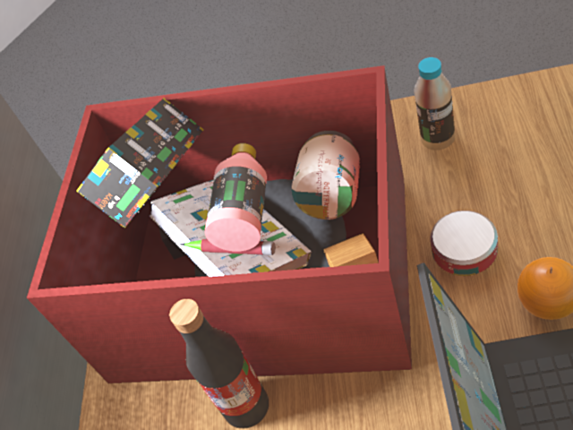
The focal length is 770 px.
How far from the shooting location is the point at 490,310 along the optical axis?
0.951m

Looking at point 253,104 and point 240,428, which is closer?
point 240,428

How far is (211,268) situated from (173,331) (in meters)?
0.100

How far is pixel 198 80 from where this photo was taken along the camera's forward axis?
2.782 m

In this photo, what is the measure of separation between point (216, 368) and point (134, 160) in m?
0.241

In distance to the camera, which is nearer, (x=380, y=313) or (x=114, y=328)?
(x=380, y=313)

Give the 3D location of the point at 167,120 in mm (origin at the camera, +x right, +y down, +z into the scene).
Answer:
(-148, -118, 957)

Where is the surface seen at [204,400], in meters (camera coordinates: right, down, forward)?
(-0.103, 0.235, 0.967)

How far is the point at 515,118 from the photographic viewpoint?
3.704 ft

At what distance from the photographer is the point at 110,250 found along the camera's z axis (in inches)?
40.78

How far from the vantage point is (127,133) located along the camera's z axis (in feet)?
2.840

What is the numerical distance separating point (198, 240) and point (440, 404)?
0.351 metres

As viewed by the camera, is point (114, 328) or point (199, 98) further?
point (199, 98)

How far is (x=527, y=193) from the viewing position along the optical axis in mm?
1044

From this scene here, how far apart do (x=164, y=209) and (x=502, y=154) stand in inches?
19.06

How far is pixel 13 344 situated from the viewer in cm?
109.0

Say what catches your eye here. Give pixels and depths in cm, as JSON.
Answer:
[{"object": "box", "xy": [140, 161], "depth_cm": 83.9}, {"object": "bottle", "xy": [236, 202], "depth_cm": 88.7}]

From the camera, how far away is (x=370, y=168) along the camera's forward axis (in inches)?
42.48
